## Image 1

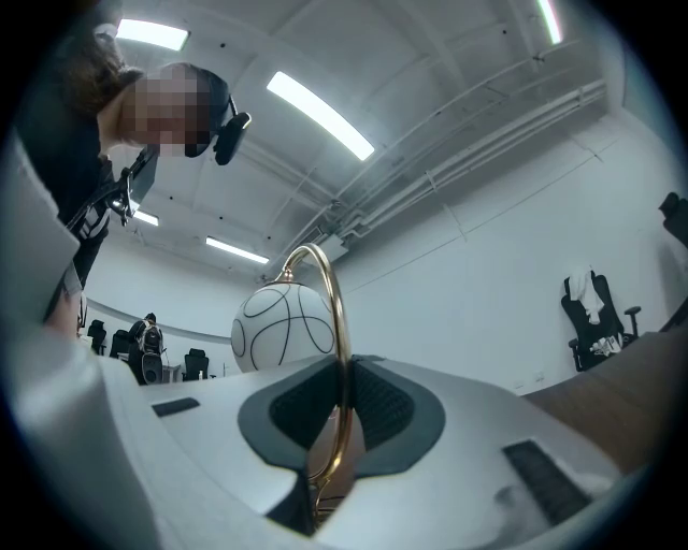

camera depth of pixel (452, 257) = 5.8 ft.
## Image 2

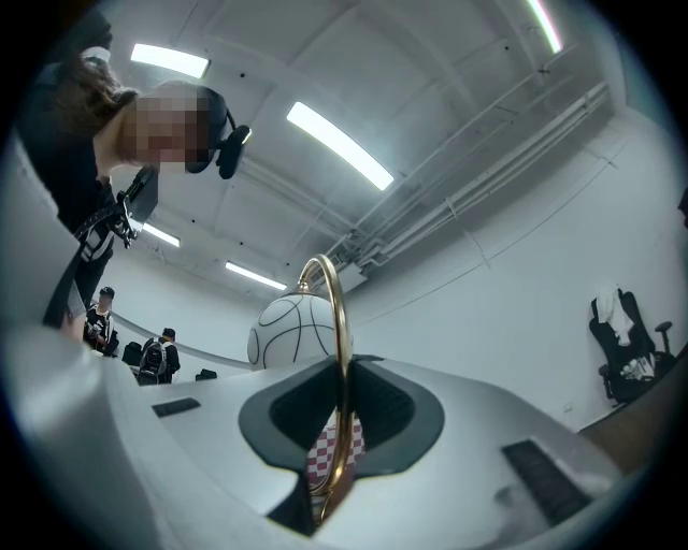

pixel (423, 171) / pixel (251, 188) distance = 8.5 ft.
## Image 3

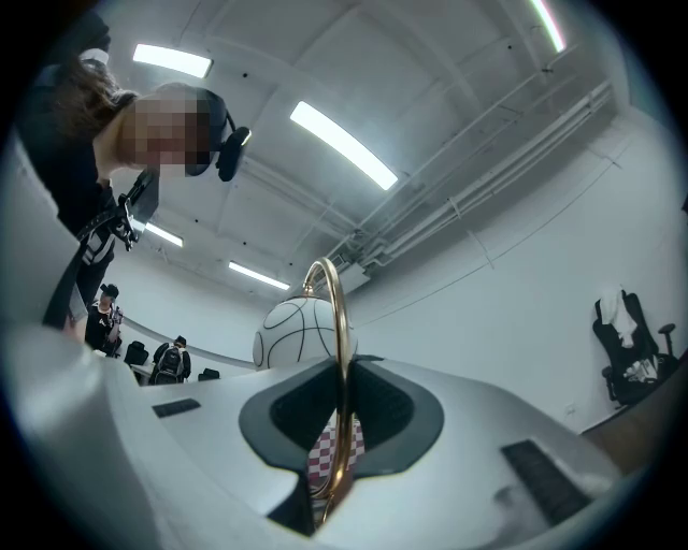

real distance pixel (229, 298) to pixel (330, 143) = 12.4 ft.
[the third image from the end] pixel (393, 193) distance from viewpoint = 8.5 ft.
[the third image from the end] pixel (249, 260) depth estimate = 11.4 ft.
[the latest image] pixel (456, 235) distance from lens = 6.5 ft.
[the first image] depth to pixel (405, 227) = 7.8 ft.
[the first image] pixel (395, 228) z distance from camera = 8.3 ft.
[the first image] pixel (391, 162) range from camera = 7.1 ft.
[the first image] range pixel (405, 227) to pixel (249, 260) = 11.1 ft.
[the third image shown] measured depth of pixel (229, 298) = 11.0 ft.
